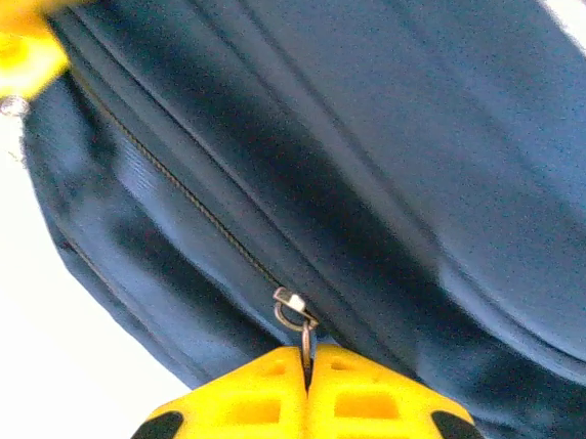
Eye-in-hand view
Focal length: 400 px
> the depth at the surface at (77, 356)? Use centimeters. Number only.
22.0
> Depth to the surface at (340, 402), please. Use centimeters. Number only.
7.0
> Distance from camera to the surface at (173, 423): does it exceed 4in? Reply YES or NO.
NO
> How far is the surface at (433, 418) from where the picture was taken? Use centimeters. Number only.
6.1
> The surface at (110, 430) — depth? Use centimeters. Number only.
21.1
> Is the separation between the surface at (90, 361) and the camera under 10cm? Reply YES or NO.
NO
